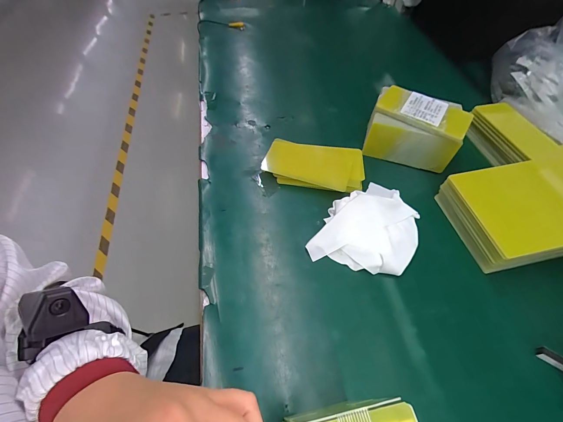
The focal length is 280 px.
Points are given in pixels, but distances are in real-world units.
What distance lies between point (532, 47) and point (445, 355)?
0.710 meters

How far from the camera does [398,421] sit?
0.541ft

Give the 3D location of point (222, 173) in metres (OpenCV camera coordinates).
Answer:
(-0.095, -0.061, 0.452)

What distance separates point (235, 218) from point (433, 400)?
1.032ft

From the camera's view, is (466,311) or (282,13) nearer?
(466,311)

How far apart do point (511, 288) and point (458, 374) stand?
0.146 meters

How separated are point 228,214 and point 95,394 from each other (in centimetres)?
26.7

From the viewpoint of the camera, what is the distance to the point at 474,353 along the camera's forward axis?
0.322m

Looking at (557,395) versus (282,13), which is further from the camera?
(282,13)

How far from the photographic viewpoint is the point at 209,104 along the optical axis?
542 millimetres

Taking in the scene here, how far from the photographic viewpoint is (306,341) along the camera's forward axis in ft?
1.054

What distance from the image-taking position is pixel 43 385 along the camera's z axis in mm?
175

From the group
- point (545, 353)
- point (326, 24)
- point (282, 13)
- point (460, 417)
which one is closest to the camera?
point (460, 417)

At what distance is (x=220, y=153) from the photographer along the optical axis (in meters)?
0.476

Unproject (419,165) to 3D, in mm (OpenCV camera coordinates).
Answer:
(233, -77, 475)

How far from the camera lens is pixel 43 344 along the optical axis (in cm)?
19.2

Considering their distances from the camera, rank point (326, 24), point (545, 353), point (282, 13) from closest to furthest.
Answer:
point (545, 353) → point (282, 13) → point (326, 24)

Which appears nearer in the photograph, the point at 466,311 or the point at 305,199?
the point at 466,311

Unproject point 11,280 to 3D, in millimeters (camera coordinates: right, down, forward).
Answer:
(-230, 59, 239)

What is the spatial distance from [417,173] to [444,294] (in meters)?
0.208

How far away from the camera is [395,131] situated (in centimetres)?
44.3

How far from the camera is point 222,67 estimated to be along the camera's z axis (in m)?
0.607

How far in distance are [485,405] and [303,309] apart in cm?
21.0
